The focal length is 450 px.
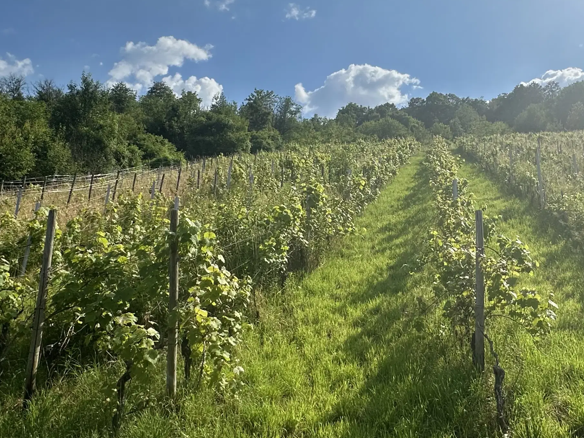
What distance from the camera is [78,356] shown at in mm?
5756

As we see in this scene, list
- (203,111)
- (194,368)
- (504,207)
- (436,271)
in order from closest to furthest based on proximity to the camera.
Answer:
1. (194,368)
2. (436,271)
3. (504,207)
4. (203,111)

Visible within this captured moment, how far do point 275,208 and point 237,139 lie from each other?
149 ft

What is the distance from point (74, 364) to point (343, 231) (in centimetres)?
615

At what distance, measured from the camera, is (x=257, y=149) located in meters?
58.0

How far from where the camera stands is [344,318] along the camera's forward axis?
21.6 ft

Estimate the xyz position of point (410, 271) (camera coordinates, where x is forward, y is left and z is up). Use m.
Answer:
(8.29, -2.34, -0.96)

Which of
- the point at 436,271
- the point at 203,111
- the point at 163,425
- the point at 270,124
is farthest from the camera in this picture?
the point at 270,124

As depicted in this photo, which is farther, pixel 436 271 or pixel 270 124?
pixel 270 124

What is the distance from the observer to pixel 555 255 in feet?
27.2

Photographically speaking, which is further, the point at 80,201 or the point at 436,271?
the point at 80,201

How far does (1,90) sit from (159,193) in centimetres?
5488

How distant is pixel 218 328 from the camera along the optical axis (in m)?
4.43

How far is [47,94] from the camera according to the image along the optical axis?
187 feet

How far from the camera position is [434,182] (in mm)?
16455

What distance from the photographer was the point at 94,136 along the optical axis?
42.8 meters

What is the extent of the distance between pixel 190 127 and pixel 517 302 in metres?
54.4

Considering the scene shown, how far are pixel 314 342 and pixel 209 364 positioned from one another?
1794 mm

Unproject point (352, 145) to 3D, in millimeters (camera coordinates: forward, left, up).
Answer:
(34611, -5199, 5998)

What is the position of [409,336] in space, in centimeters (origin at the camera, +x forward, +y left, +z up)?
(573, -160, -150)

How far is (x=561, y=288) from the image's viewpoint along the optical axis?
22.0ft

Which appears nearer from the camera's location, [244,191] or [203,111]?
[244,191]

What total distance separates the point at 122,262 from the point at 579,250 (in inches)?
327
